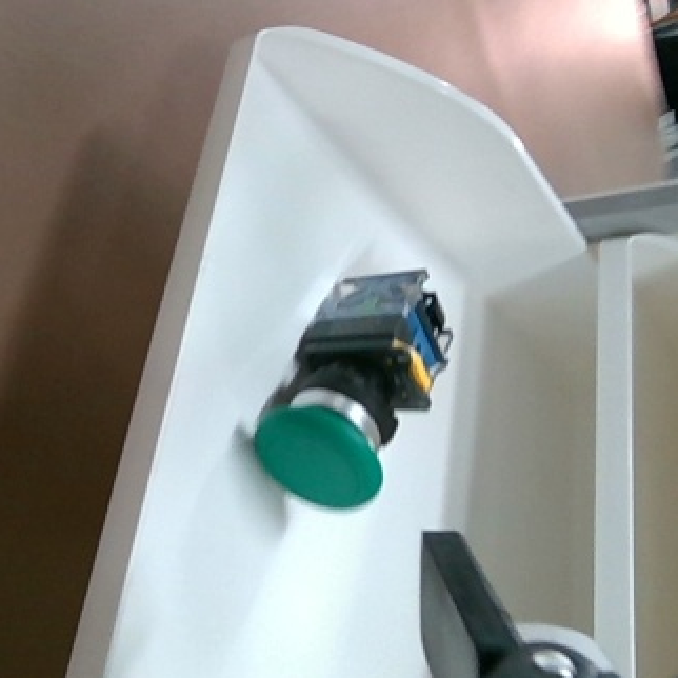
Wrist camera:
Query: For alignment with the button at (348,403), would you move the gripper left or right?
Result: Right.
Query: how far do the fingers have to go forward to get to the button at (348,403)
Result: 3.0 inches.
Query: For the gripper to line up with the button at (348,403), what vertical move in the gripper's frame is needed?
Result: Up: 0.4 inches.
